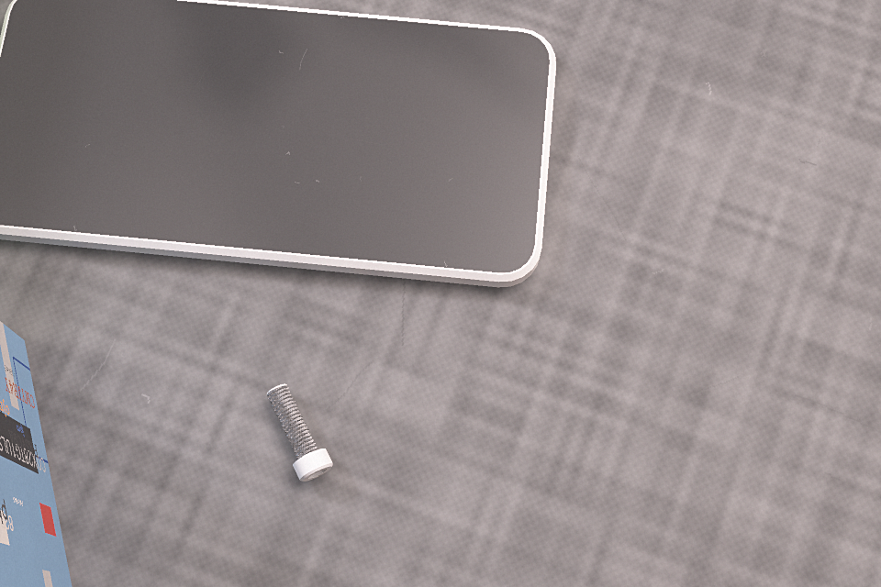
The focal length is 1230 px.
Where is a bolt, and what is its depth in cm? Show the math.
Location: (298, 436)
Endpoints: (274, 387), (318, 475)
Size in pixels = √((318 − 274)² + (475 − 387)²) = 98 px
Actual size ≈ 2.6 cm
Distance = focal length × actual size ÷ size in pixels = 1230 × 2.6 ÷ 98 = 32.6 cm
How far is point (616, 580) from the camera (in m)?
0.31
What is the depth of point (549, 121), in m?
0.34
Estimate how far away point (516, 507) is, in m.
0.31
